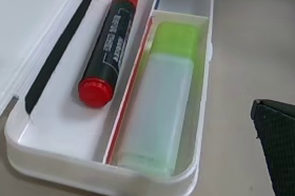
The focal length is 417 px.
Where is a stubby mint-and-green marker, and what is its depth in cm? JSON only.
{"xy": [162, 96], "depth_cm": 21.1}
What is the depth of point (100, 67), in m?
0.220
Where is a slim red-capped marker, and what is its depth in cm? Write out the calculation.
Location: (108, 45)
Endpoints: (97, 40), (124, 49)
Span in pixels = √((124 − 97)² + (49 − 40)²) = 28 px
True span ≈ 1.6 cm
Depth = focal length × true span / span in pixels = 417 × 1.6 / 28 = 23.8 cm
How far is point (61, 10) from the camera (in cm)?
26.9
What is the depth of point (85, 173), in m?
0.173
